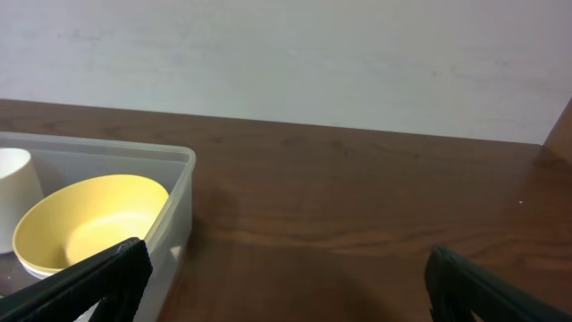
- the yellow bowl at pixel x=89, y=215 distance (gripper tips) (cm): 26.7
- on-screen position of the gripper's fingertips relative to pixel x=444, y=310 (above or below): above
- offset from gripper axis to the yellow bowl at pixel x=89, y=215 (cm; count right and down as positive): (-19.1, 9.5)
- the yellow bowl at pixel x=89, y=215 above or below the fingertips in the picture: above
